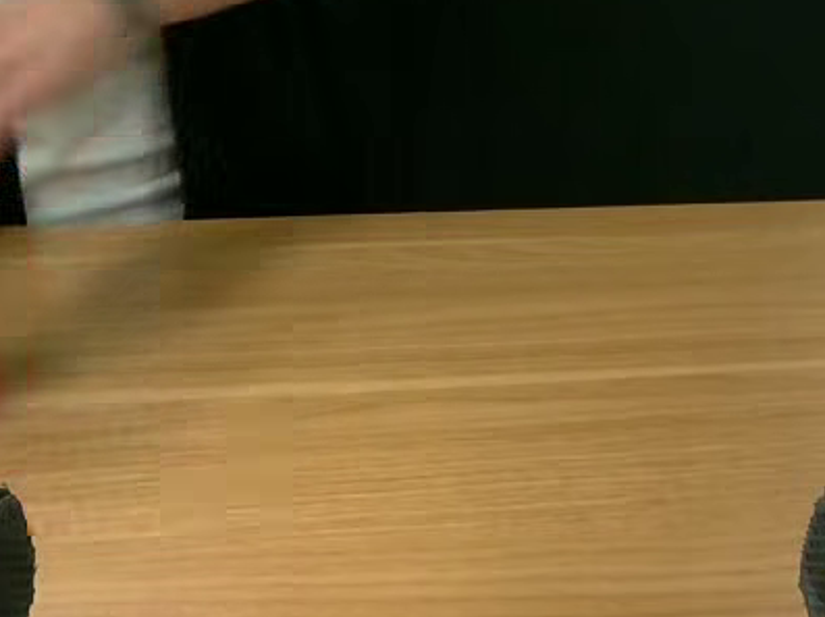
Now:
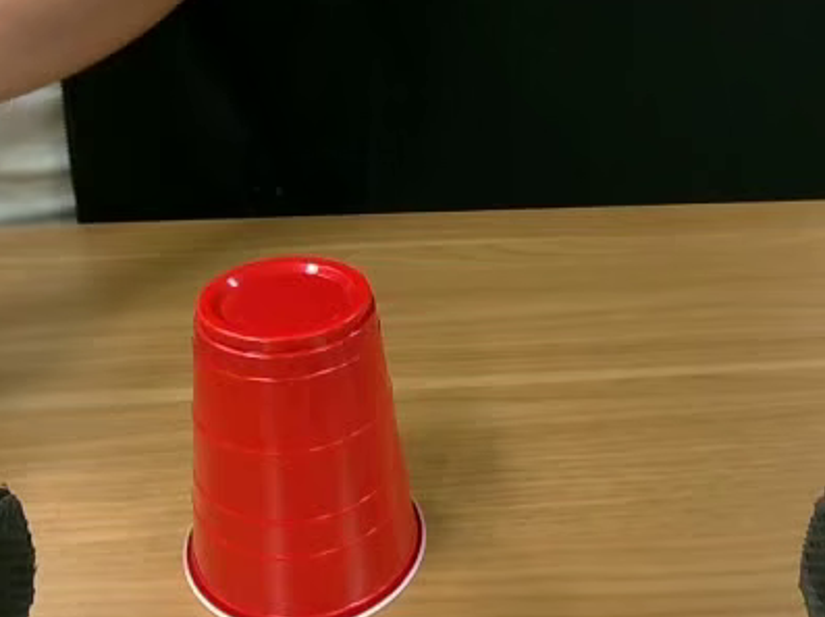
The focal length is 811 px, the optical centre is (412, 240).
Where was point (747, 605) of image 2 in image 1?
[747, 605]
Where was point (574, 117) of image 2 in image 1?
[574, 117]
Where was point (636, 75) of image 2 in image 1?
[637, 75]
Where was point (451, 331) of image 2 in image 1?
[452, 331]
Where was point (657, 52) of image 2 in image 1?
[657, 53]
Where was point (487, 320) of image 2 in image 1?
[487, 320]
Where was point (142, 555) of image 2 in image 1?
[143, 555]
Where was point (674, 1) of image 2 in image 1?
[674, 1]
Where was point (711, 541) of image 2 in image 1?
[711, 541]
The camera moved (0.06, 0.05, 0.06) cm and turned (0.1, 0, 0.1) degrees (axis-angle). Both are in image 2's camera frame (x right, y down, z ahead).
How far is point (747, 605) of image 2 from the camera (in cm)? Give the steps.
Match in image 1: (747, 605)
Lens distortion: small
Corrected for the turn = (747, 605) rotated by (-0.1, 0, -0.1) degrees = (748, 606)
Disparity in x = 748 - 747 = 1 px, too small to triangulate
Depth ≈ 30.0 cm
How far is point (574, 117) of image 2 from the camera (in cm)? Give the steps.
Match in image 1: (574, 117)
Lens distortion: small
Corrected for the turn = (574, 117) rotated by (-0.1, 0, -0.1) degrees = (574, 118)
Disparity in y = 118 - 117 = 1 px, too small to triangulate
Depth ≈ 82.8 cm
